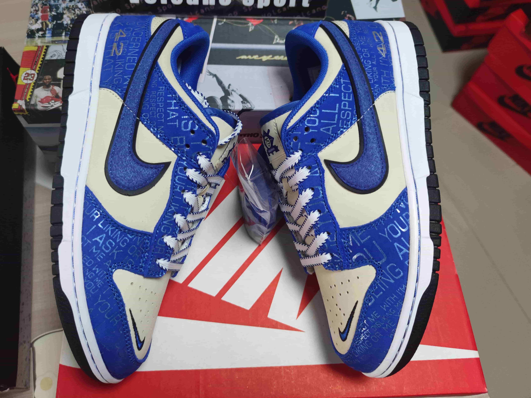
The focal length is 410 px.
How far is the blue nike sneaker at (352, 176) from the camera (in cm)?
32.7
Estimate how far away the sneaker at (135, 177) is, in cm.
32.3
